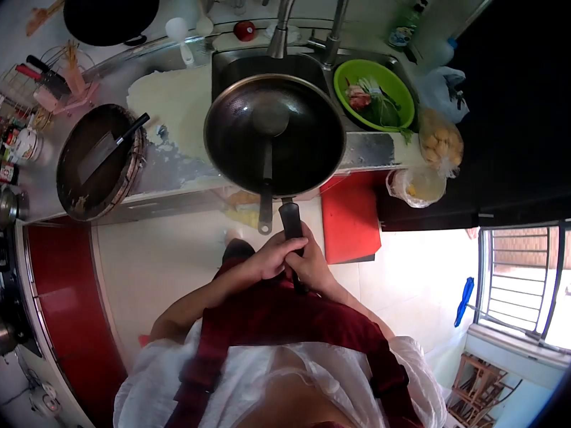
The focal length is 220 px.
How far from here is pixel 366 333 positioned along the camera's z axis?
0.765ft

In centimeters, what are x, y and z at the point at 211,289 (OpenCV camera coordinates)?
(-12.9, 13.6, 36.0)

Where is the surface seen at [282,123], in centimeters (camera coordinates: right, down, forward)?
(-0.7, -23.7, 54.5)

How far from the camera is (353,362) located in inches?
7.67

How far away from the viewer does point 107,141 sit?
0.459 m

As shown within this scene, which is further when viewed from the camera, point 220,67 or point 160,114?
point 220,67

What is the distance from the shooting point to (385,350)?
0.703 feet

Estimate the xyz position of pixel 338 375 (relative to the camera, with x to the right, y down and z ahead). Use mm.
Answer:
(59, 170, 181)

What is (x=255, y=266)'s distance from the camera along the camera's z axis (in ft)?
1.254

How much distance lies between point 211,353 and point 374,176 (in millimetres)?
1465

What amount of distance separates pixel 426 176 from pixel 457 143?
9.31 inches

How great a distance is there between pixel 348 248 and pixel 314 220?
0.896 feet

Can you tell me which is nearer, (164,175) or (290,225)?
(290,225)

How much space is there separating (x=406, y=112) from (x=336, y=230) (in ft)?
2.632

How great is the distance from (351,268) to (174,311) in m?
1.180

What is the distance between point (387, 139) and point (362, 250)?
881mm

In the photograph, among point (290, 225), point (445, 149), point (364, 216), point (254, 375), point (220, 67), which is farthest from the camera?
point (364, 216)

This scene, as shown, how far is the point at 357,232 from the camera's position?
133.6cm

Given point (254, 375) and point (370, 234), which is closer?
point (254, 375)

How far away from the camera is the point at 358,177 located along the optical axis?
4.477 ft

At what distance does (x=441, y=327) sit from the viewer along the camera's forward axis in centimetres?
137.5

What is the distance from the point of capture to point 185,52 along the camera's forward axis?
53.8cm

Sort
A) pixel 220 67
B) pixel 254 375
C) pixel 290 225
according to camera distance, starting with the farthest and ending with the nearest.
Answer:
pixel 220 67 → pixel 290 225 → pixel 254 375
